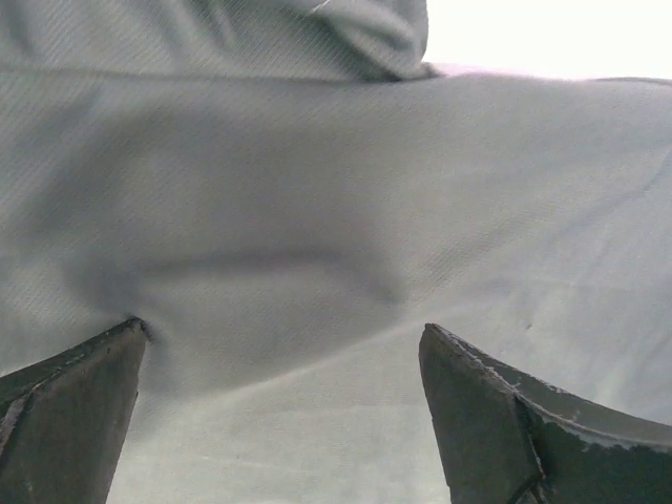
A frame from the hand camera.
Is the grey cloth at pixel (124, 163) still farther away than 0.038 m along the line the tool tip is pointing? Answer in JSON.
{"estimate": false}
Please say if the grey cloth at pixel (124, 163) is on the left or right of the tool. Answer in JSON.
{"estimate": "left"}
